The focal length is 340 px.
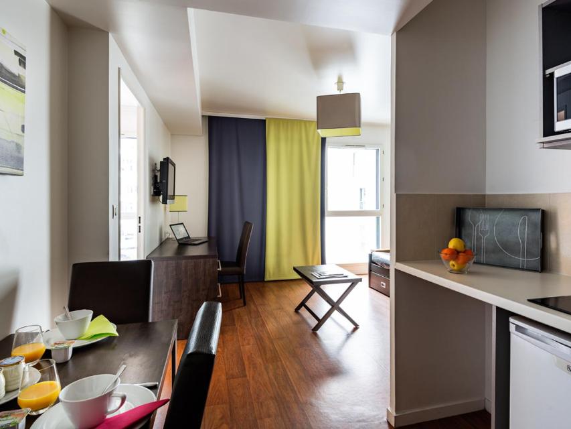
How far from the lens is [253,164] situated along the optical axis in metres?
5.37

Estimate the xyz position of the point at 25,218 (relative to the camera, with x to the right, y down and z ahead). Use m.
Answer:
(-1.21, 0.02, 1.63)

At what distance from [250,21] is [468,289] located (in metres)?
2.36

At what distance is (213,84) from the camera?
397 centimetres

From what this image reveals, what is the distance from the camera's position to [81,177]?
216cm

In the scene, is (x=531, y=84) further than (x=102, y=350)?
Yes

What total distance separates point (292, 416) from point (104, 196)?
178cm

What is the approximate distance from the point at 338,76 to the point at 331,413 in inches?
125

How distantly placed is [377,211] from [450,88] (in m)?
4.09

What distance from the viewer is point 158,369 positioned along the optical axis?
3.56 feet

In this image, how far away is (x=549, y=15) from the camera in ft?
4.40

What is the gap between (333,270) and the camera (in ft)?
12.5

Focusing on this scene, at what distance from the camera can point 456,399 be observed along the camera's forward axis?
196 centimetres

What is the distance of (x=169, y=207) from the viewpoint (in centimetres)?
448

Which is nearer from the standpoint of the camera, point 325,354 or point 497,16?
point 497,16

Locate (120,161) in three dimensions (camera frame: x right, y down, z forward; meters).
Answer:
(-1.20, -0.39, 2.50)

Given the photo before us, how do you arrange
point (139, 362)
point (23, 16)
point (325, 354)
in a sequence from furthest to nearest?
1. point (325, 354)
2. point (23, 16)
3. point (139, 362)

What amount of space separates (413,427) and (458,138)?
5.56 ft

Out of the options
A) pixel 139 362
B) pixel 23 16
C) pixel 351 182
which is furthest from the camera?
pixel 351 182

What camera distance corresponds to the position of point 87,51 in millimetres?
2164

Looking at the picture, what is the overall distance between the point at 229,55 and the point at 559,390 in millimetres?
3267

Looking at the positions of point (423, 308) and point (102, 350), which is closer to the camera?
point (102, 350)

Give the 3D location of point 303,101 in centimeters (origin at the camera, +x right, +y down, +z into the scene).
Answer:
(25, -153, 455)
